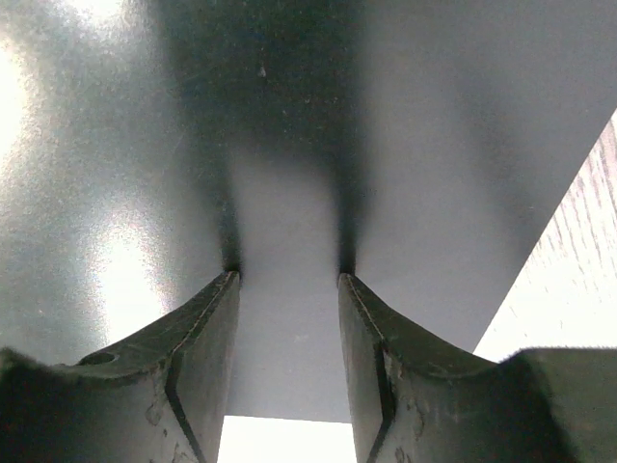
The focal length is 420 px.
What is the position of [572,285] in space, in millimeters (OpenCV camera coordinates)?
(96, 20, 154)

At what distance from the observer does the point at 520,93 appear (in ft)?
0.355

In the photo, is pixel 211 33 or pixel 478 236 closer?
pixel 211 33

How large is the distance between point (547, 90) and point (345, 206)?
2.41 inches

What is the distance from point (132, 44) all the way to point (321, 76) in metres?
0.046

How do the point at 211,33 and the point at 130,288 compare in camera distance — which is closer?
the point at 211,33

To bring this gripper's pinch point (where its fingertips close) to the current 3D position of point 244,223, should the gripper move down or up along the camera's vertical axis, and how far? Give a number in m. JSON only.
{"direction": "up", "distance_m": 0.020}

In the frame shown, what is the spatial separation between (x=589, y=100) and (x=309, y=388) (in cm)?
15.5

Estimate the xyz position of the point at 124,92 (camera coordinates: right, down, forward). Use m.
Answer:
(-0.048, -0.036, 0.106)

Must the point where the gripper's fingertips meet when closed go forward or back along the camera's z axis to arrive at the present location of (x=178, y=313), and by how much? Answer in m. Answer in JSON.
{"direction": "back", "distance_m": 0.049}

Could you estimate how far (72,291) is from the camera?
0.501 ft

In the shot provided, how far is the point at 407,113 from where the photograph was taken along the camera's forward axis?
0.111 meters

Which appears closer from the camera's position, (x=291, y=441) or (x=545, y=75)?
(x=545, y=75)

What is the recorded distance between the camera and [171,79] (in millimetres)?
104

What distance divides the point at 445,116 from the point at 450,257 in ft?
0.171

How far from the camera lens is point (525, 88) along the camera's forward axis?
10.7 centimetres

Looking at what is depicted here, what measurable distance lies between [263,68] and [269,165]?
0.027m

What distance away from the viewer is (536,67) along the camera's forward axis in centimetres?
10.4

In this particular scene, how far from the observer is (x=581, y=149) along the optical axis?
119 millimetres

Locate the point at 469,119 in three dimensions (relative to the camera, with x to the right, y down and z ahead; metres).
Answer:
(0.043, -0.030, 0.112)

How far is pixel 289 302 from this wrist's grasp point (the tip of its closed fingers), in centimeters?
1.2

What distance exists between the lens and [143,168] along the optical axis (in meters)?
0.120

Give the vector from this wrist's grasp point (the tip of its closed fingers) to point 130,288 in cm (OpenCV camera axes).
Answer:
(-5.7, 0.4, 0.2)

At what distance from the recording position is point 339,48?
0.101 metres

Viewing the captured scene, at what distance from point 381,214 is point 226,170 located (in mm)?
50

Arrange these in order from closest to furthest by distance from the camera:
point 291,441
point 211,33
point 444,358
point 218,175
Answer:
point 444,358 < point 211,33 < point 218,175 < point 291,441

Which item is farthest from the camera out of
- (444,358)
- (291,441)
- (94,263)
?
(291,441)
